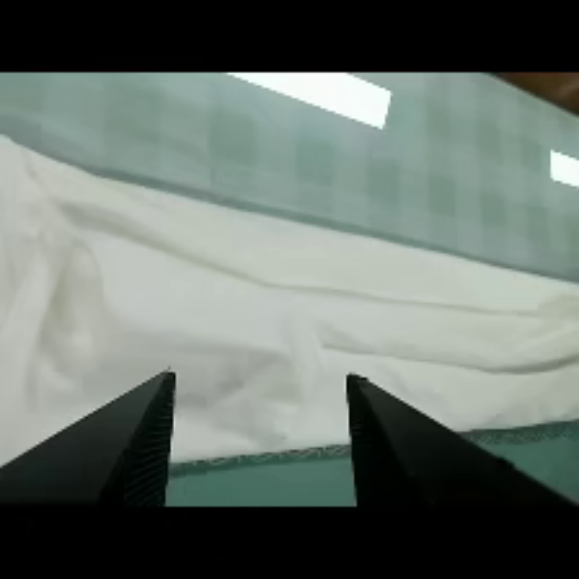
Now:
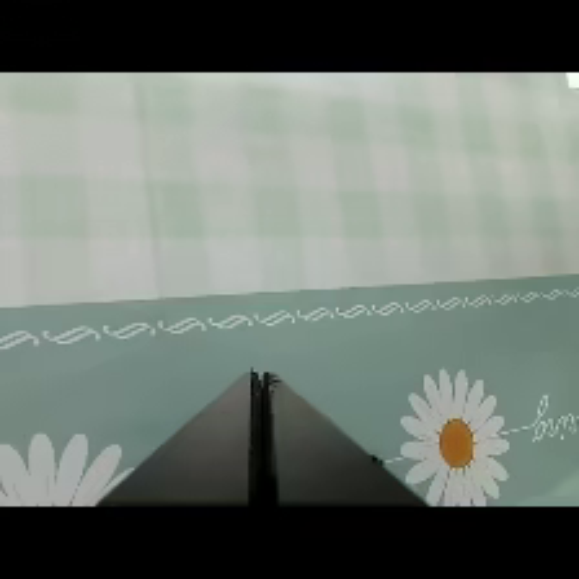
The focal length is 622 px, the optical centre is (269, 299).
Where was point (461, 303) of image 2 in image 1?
hidden
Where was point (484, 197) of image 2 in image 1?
[502, 352]
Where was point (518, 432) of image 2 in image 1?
out of view
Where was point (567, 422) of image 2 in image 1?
out of view
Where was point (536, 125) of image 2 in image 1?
[554, 284]
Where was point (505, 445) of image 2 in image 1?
out of view
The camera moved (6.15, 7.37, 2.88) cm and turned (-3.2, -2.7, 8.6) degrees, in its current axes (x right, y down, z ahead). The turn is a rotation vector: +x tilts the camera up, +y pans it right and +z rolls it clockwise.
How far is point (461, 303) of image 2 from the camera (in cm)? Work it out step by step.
In image 1: hidden, so can't triangulate
Depth by eye ~ 52.1 cm
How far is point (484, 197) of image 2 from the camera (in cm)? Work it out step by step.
In image 1: (502, 352)
Lens distortion: small
Without the rotation = (502, 352) rotated by (3.2, 2.7, -8.6) degrees = (538, 280)
Disparity in y = 280 - 197 = 83 px
Pixels from centre = 280 - 299 = -19 px
Depth = (focal length * move down - pixels from centre * move ahead) / disparity = (622 * 7.37 - (-19) * 2.88) / 83 = (4584.14 - (-54.72)) / 83 = 4638.86 / 83 = 55.9 cm
